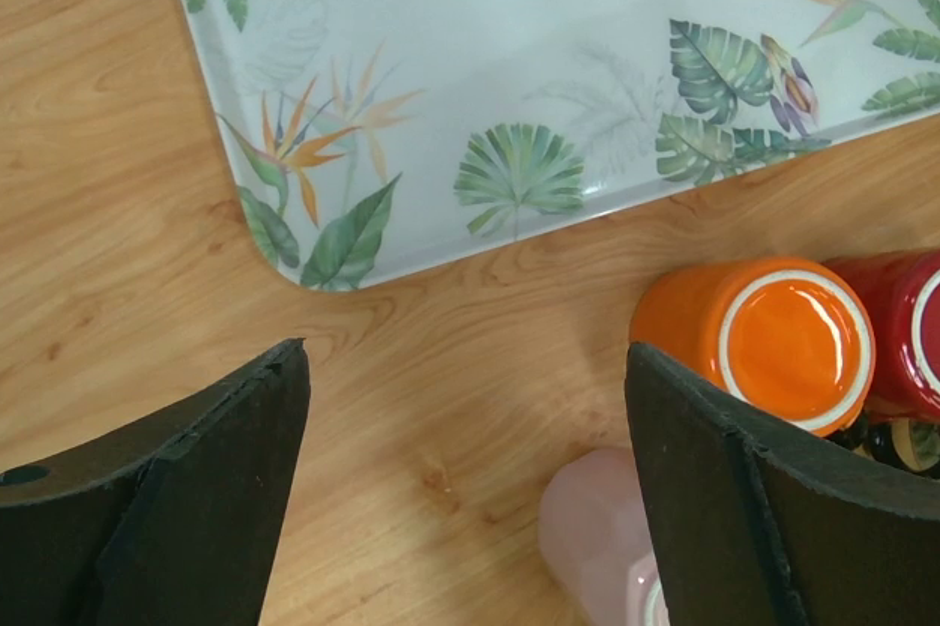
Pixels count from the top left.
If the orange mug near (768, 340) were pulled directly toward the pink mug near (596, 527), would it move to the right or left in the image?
left

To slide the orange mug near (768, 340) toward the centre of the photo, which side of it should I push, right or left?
right

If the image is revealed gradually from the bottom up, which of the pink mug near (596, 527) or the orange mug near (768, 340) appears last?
the orange mug

